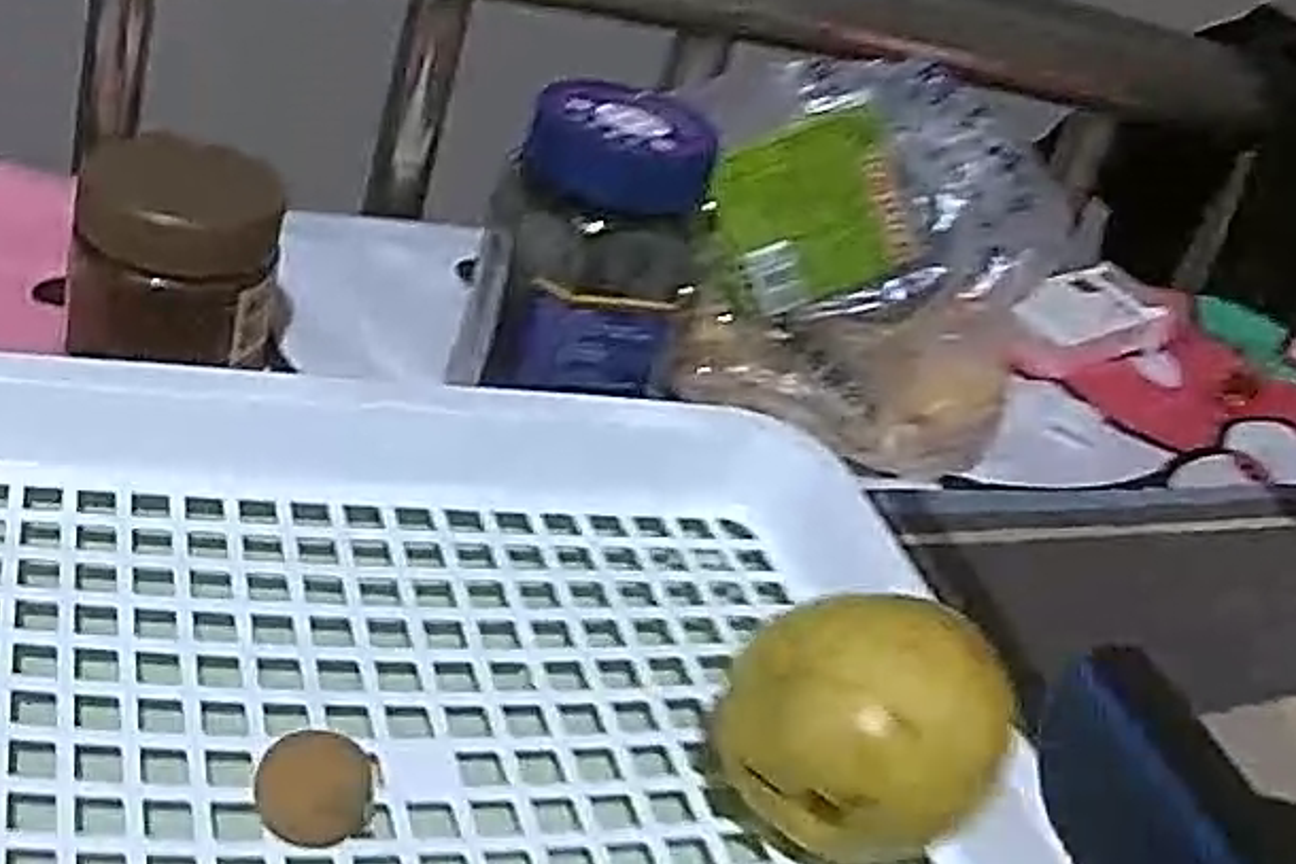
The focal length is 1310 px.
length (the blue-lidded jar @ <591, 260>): 10.3 cm
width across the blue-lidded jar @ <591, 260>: 7.0 cm
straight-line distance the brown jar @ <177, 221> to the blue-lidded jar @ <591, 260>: 13.1 cm
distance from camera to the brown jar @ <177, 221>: 40.3 cm
